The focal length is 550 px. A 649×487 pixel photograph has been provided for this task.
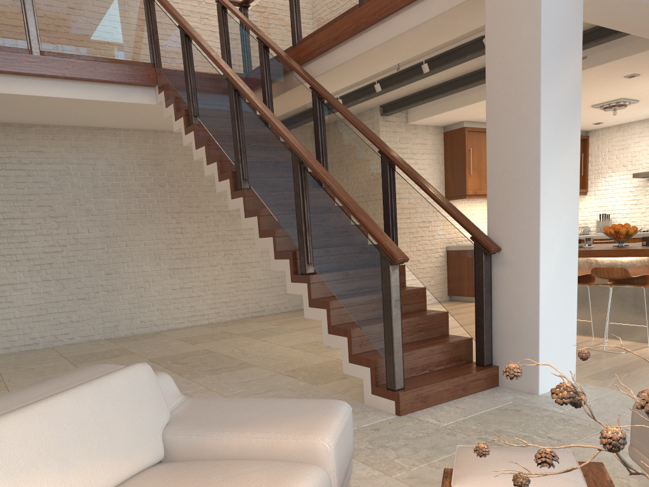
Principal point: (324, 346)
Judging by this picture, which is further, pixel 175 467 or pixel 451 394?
pixel 451 394

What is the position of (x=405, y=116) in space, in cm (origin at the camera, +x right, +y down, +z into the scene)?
(123, -348, 839)

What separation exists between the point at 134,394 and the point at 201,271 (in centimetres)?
663

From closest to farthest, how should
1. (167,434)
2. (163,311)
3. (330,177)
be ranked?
1. (167,434)
2. (330,177)
3. (163,311)

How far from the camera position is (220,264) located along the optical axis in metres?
8.67

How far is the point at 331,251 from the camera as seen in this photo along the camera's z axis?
410 centimetres

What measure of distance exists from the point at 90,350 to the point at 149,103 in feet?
10.1

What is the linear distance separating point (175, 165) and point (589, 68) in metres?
5.49

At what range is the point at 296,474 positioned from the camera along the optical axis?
1.85 meters

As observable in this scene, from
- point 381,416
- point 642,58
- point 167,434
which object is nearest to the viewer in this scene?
point 167,434

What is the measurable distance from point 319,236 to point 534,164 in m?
1.58

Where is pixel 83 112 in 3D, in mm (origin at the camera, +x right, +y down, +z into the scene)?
(-2887, -2800, 6615)

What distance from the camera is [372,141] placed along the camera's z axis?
15.7 feet

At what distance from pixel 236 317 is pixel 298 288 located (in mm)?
4602

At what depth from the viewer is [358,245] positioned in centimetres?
383

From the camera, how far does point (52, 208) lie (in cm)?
727

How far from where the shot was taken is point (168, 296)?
8268 mm

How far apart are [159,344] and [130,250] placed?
66.3 inches

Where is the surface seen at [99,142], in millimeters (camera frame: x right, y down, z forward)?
(-3051, -2763, 7481)

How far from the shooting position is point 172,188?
319 inches

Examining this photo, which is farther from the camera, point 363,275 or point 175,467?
point 363,275

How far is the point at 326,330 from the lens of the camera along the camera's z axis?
426 centimetres
